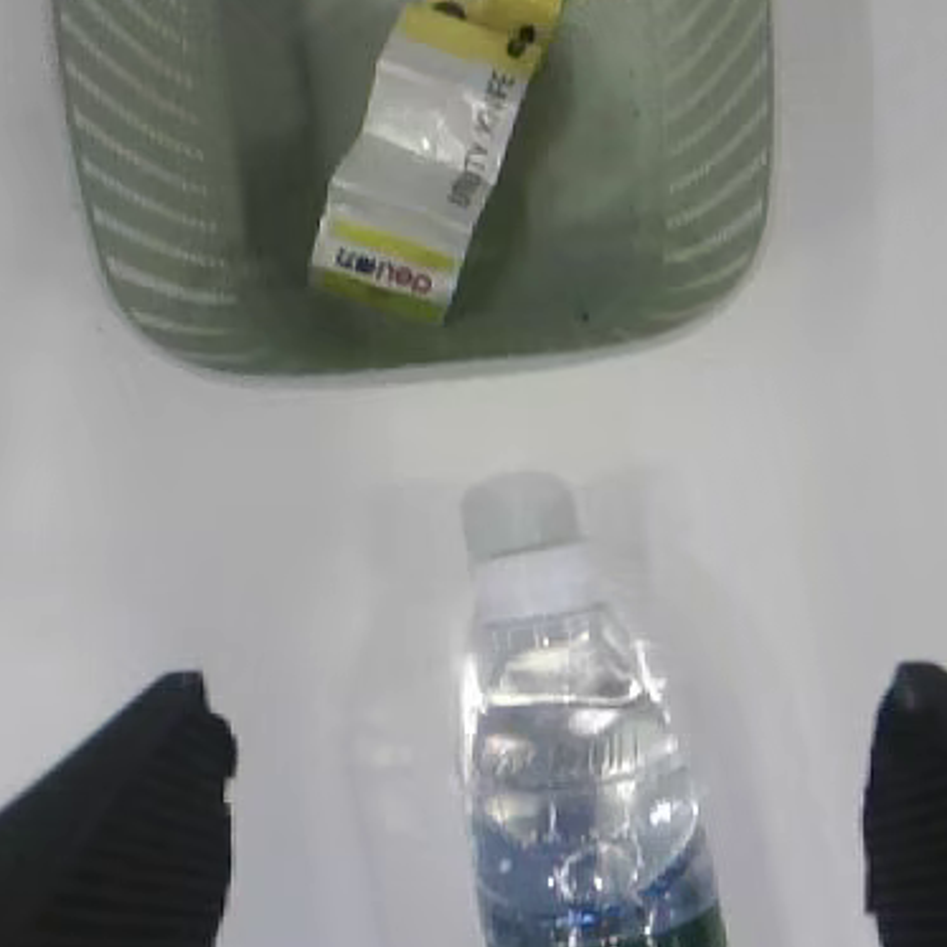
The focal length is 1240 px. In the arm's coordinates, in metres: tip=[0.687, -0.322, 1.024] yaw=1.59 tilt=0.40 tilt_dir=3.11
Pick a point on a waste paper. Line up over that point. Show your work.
Waste paper: pixel (427, 110)
Where the gripper would land: (509, 510)
Gap right in the image ≈ -0.021 m
Gap up in the image ≈ 0.108 m
Image right, in the arm's axes = (cos(yaw), sin(yaw)) = (cos(1.59), sin(1.59)) = (-0.019, 1.000)
Image up, in the arm's axes = (-sin(yaw), cos(yaw)) = (-1.000, -0.019)
Move = gap right · image right + gap up · image up = -0.021 · (-0.019, 1.000) + 0.108 · (-1.000, -0.019) = (-0.108, -0.023) m
New position = tip + move = (0.687, -0.322) + (-0.108, -0.023) = (0.579, -0.345) m
Distance to move = √((-0.108)² + (-0.023)²) = 0.110 m
Lined up before moving (within 0.02 m)? 0.110 ≥ 0.02, so no
